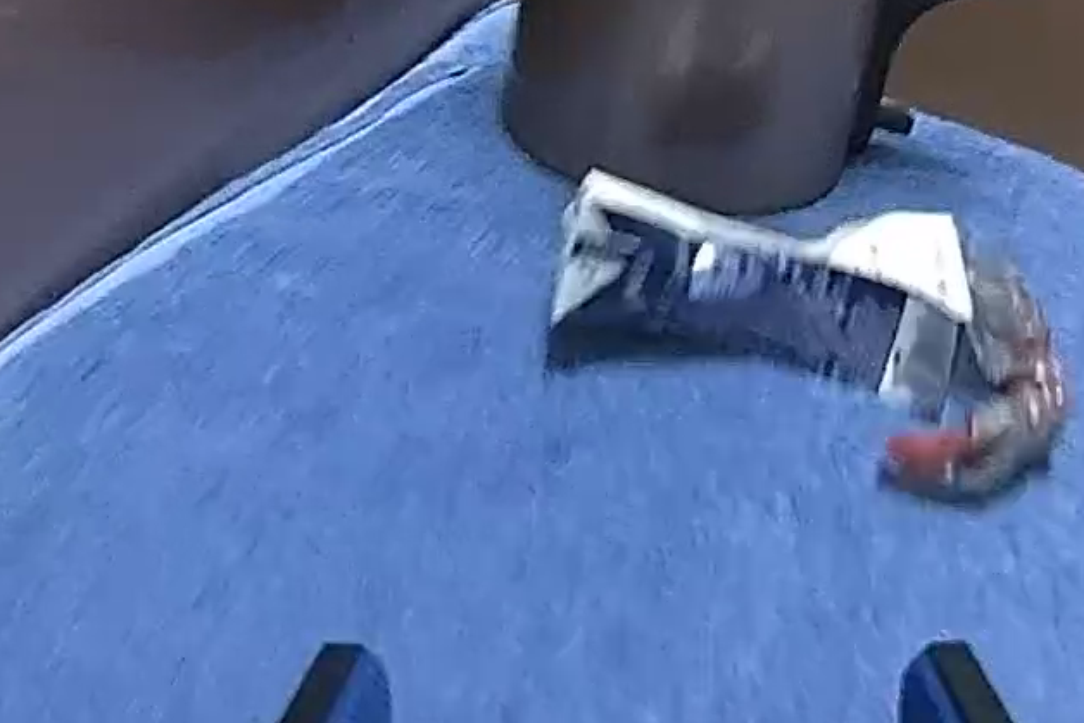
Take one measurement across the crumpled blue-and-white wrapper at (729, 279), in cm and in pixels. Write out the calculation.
Physical size ≈ 12.1 cm
Edge pixels: (560, 251), (970, 320)
Apparent size = √((970 − 560)² + (320 − 251)²) = 416 px
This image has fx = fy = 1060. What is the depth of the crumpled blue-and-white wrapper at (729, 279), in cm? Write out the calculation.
Depth = focal length × physical size / apparent size = 1060 × 12.1 / 416 = 30.8 cm
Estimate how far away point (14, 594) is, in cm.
21.7
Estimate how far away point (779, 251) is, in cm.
31.7
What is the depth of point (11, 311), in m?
0.288
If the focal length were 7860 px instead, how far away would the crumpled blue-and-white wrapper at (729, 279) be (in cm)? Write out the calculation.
Depth = focal length × physical size / apparent size = 7860 × 12.1 / 416 = 228.6 cm
